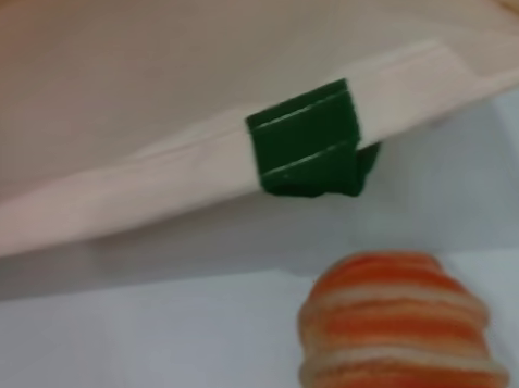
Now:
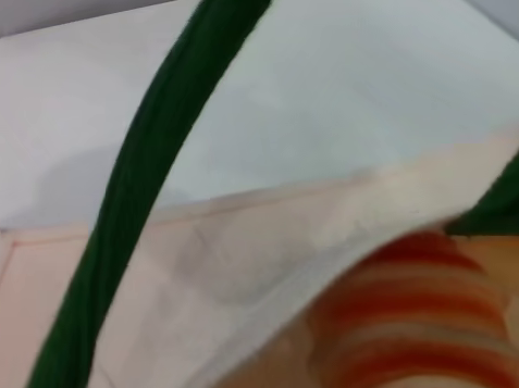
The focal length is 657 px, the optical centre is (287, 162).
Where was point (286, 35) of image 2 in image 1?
out of view
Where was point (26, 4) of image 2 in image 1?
out of view
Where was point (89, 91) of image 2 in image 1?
out of view
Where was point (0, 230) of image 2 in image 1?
out of view
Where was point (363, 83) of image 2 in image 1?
out of view
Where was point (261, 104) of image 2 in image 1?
out of view
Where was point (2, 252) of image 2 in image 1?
out of view
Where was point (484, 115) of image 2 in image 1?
out of view
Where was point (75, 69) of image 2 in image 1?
out of view
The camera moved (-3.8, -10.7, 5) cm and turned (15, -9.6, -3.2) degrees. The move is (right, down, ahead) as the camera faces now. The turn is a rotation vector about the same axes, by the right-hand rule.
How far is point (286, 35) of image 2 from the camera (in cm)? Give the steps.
In image 1: out of view, so can't triangulate
Estimated depth ≈ 61.0 cm
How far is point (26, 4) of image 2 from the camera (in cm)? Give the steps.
In image 1: out of view, so can't triangulate
Estimated depth ≈ 64.6 cm
